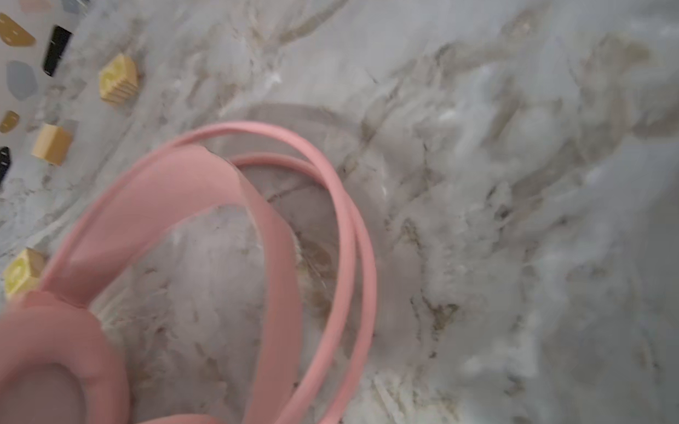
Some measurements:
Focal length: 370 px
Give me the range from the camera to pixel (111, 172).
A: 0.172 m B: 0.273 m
B
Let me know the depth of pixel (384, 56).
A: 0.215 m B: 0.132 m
A
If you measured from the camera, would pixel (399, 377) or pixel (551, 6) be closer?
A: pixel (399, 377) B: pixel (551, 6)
A
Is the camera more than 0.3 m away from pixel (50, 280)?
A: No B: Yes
A
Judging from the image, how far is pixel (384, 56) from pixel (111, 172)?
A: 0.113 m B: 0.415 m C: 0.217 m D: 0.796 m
C
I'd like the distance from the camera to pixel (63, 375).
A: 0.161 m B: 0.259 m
A
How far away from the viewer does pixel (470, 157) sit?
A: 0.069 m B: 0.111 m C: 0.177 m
C
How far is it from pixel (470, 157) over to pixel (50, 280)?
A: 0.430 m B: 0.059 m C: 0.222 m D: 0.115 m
C
